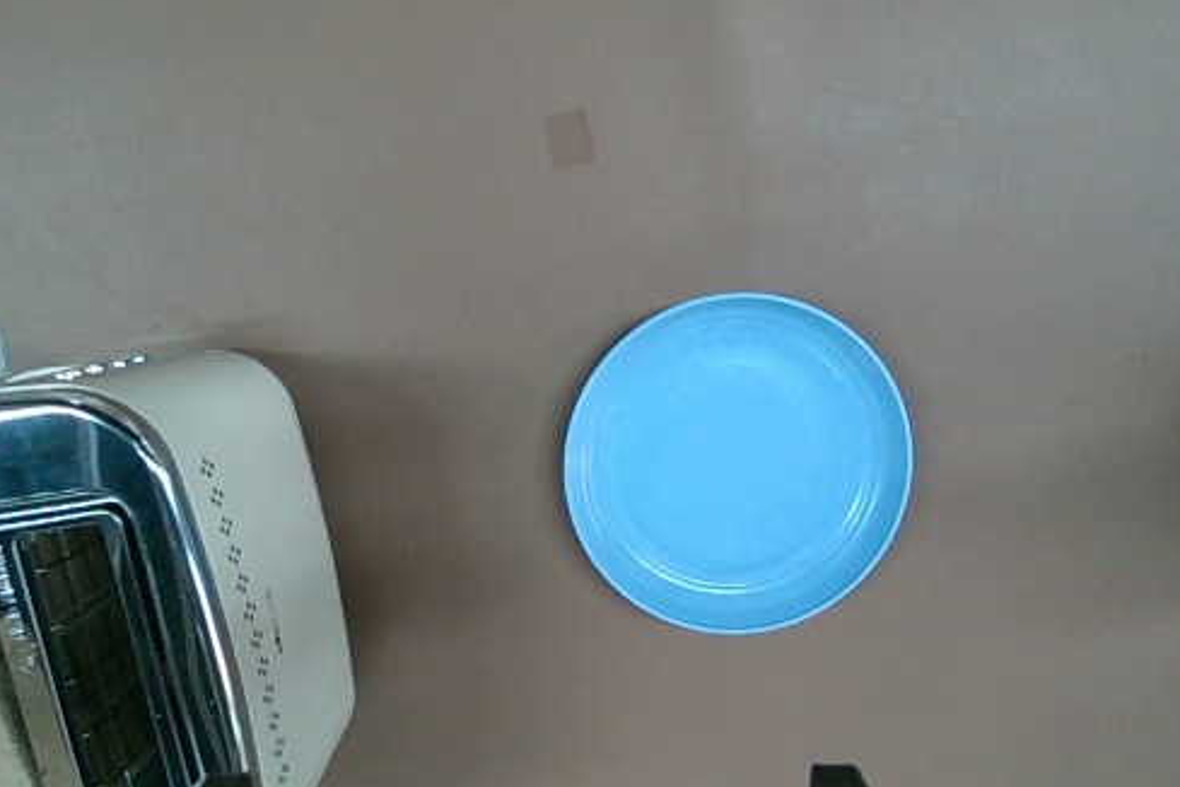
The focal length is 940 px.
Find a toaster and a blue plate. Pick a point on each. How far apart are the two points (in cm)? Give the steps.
Toaster: at (121, 503), depth ≈ 36.2 cm
Blue plate: at (739, 450), depth ≈ 54.4 cm
Gap in the image plane ≈ 26.8 cm
Depth gap = 54.4 - 36.2 = 18.2 cm
Total distance = √(gap in the image plane² + depth gap²) = √(26.8² + 18.2²) = 32.4 cm
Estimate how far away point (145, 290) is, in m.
0.525
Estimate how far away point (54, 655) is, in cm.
37.9
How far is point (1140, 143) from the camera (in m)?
0.525
